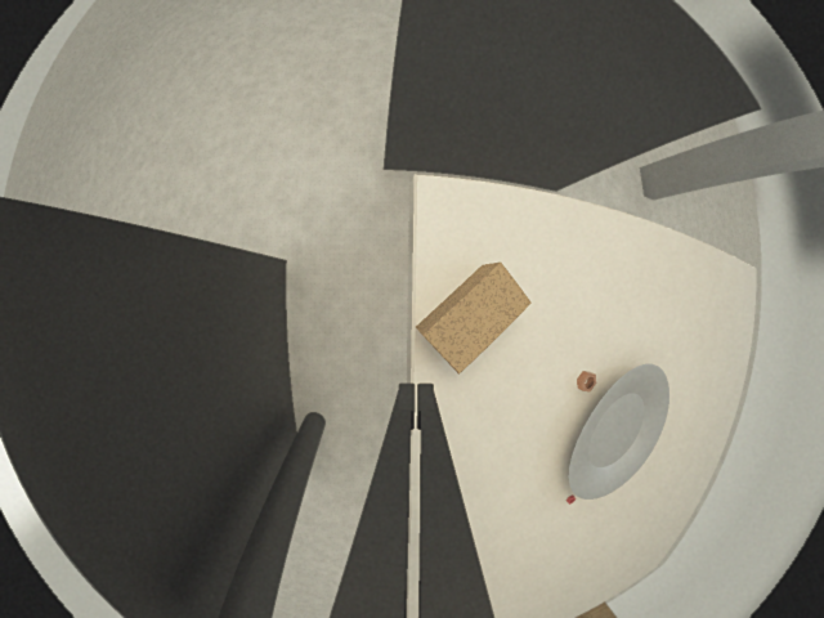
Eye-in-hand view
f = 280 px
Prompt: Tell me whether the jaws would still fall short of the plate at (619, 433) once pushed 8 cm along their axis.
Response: no

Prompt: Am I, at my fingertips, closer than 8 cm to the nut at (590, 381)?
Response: no

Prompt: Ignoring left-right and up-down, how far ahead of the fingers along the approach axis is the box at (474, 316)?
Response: about 5.0 cm

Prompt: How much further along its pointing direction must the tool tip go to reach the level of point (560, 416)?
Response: about 4.6 cm

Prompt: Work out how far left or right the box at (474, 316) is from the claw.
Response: right 3.2 cm

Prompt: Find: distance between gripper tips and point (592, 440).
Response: about 21.6 cm

